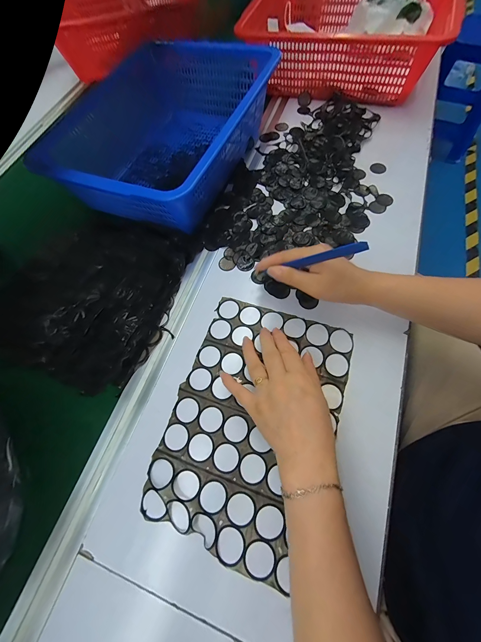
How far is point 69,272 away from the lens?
44.2 centimetres

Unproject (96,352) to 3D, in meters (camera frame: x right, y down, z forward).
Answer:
(-0.209, 0.045, 0.388)

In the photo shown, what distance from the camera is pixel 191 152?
55.1cm

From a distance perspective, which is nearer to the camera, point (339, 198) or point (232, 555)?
point (232, 555)

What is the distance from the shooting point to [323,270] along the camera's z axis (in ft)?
0.996

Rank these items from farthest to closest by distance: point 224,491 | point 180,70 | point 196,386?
point 180,70 > point 196,386 > point 224,491

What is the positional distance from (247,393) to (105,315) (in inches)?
9.92

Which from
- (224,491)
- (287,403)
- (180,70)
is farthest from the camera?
(180,70)

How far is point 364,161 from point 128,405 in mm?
580

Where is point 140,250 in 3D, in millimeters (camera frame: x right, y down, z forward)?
(-164, -116, 438)

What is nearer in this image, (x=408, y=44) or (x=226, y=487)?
(x=226, y=487)

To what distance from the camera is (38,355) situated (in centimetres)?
39.7

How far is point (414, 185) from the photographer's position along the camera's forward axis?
47.2cm

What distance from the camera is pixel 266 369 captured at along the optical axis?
1.007 feet

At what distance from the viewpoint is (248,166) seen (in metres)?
0.519

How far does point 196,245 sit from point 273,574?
17.11 inches

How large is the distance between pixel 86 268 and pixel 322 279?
0.375 m

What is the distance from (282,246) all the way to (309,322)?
13.7 centimetres

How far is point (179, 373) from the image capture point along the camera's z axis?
14.24 inches

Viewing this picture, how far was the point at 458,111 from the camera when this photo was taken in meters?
1.470

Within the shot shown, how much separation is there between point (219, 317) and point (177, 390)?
4.61 inches

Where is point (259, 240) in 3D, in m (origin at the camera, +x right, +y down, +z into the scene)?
(0.031, -0.133, 0.439)

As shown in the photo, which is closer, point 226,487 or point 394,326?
point 226,487
